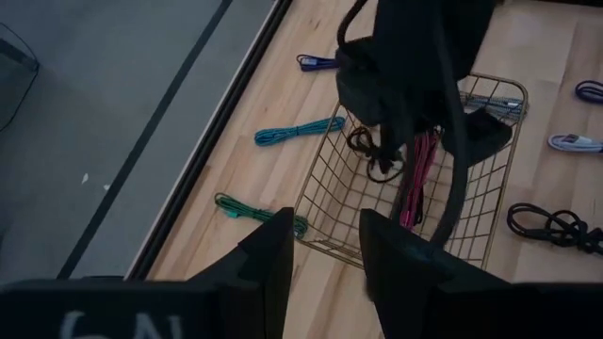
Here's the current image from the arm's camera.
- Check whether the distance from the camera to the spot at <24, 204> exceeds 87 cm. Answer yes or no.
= yes
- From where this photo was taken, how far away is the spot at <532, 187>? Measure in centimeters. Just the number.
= 44.4
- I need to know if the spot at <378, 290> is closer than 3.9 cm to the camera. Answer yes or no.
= no
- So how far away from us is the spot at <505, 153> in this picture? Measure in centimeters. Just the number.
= 46.9
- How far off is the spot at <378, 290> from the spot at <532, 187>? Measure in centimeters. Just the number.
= 47.6
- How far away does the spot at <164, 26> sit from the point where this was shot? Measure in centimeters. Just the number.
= 201.1
